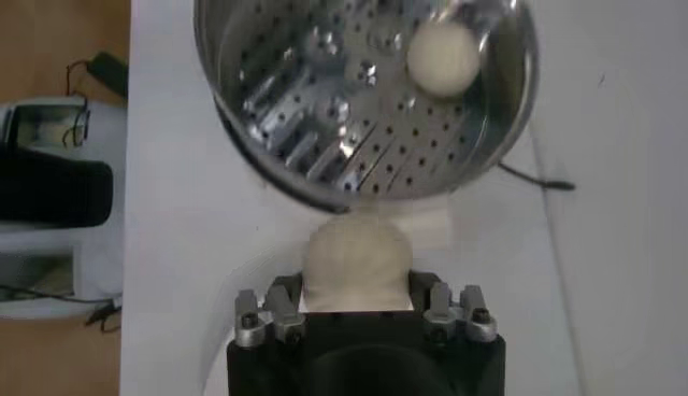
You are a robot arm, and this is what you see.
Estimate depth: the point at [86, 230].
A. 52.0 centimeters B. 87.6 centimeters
B
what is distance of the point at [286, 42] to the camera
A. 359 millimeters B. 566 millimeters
A
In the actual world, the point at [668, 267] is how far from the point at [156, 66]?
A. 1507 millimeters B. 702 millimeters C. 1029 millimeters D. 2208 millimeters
B
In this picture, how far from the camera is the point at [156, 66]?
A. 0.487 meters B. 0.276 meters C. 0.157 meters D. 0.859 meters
A
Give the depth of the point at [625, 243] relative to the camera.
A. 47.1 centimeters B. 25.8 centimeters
A
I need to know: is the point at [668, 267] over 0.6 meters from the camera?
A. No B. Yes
A
